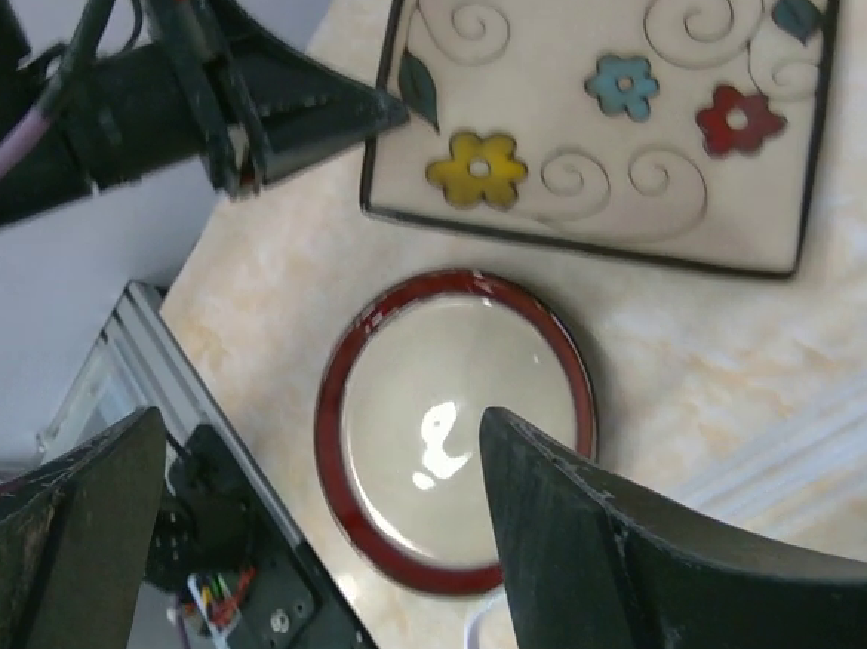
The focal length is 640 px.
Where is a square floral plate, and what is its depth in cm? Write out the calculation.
Position in the image: (612, 94)
Endpoints: (379, 69), (821, 126)
Apparent size = √((821 - 379)² + (126 - 69)²) = 446 px
Real size ≈ 21.9 cm
Distance from the camera = focal length · real size / apparent size = 640 · 21.9 / 446 = 31.4 cm
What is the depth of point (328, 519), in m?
0.47
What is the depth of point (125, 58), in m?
0.28
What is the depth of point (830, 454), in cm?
28.8
